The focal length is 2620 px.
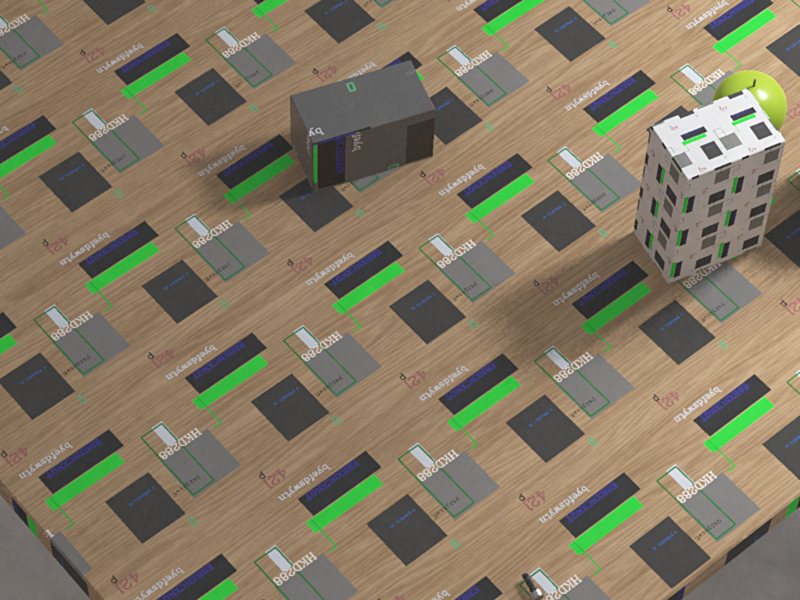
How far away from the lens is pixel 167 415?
2.315 m

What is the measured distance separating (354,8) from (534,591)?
667mm

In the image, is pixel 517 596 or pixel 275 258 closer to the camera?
pixel 517 596

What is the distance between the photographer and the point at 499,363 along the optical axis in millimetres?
2353

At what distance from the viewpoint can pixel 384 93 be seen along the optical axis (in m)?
2.428

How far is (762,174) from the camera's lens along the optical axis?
232.5cm

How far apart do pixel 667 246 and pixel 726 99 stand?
146 millimetres

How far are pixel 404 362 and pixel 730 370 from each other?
0.960 feet

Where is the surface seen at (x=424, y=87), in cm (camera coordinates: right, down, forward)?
(2.4, -20.5, 252.7)

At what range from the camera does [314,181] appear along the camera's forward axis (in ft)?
8.002

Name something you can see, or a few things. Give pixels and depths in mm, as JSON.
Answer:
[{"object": "bolt", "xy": [532, 588], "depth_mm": 2218}]

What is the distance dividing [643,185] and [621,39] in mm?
247

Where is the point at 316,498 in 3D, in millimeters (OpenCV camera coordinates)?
(-72, 172, 2271)

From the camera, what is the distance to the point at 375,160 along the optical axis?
2449mm

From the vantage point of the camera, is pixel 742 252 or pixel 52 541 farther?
pixel 742 252

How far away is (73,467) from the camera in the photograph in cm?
228.3

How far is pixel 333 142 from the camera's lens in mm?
2401
